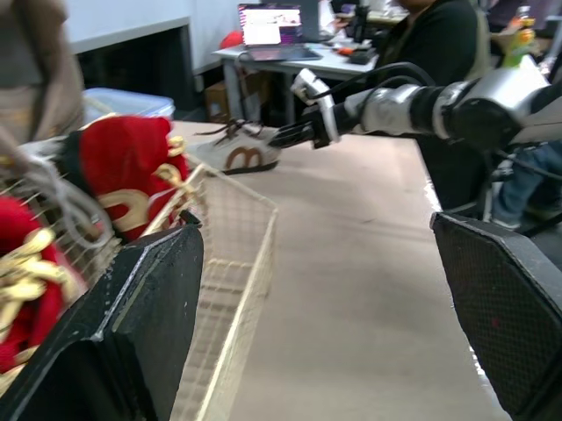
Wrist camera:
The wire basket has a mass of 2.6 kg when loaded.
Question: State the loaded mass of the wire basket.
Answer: 2.6 kg

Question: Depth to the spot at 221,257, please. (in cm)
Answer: 40.1

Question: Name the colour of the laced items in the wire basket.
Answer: red with yellow laces

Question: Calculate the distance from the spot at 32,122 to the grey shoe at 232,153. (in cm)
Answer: 34.5

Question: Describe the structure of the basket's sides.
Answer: open wire grid

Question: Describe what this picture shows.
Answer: A robot arm reaches toward a shoe on a table, with a wire basket holding red items with yellow laces on the left and an office in the background.

